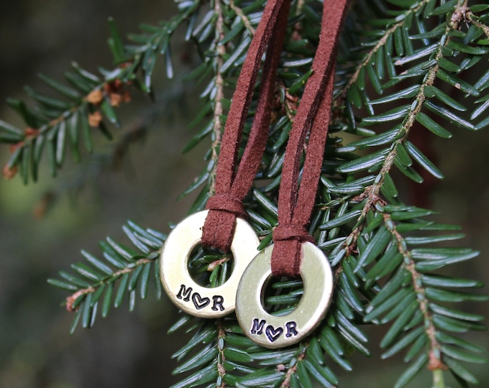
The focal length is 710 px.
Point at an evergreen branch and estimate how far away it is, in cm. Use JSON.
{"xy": [103, 282], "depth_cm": 16.2}
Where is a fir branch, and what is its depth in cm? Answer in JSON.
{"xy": [421, 300], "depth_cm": 12.4}
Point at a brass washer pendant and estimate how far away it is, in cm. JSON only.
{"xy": [294, 319], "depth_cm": 13.3}
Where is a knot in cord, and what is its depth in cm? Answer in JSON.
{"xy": [226, 204], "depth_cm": 14.7}
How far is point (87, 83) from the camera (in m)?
0.192
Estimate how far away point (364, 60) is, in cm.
16.3
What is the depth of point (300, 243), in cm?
13.9
